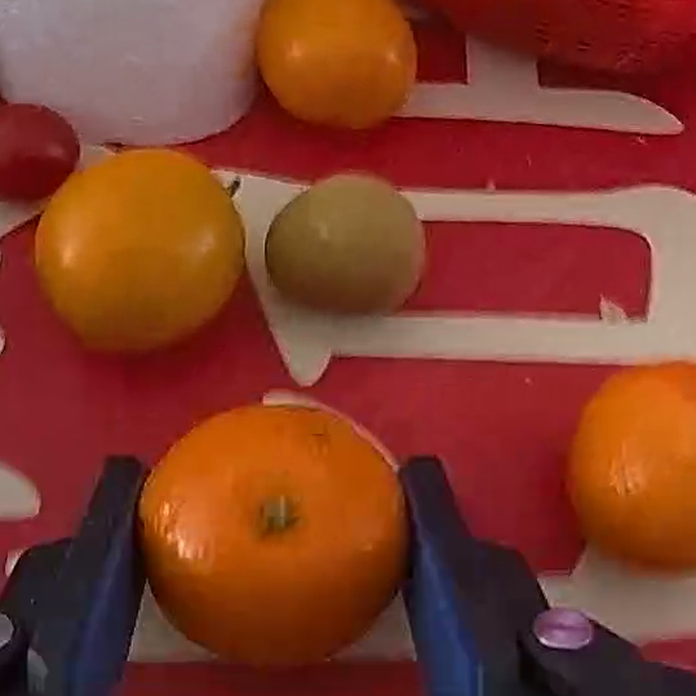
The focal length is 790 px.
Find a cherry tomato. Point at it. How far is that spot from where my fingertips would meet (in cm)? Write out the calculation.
Where the fingertips would meet: pixel (267, 489), depth ≈ 13.1 cm
Cherry tomato: pixel (27, 150), depth ≈ 15.4 cm
Ahead = object depth − fingertip depth = 15.4 − 13.1 = 2.3 cm
Right of the fingertips ≈ -4.8 cm
Down from the fingertips ≈ -6.2 cm
Distance = √(ahead² + right² + down²) = √(2.3² + (-4.8)² + (-6.2)²) = 8.2 cm
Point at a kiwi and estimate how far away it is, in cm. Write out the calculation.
Position in the image: (342, 248)
Edges: (265, 244), (424, 244)
Apparent span = 424 − 265 = 159 px
Actual span ≈ 2.8 cm
Depth = focal length × actual span / apparent span = 790 × 2.8 / 159 = 13.9 cm
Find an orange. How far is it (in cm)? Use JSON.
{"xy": [271, 522], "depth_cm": 9.5}
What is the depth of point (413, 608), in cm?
9.8
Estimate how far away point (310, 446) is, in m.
0.102
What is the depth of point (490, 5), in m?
0.172
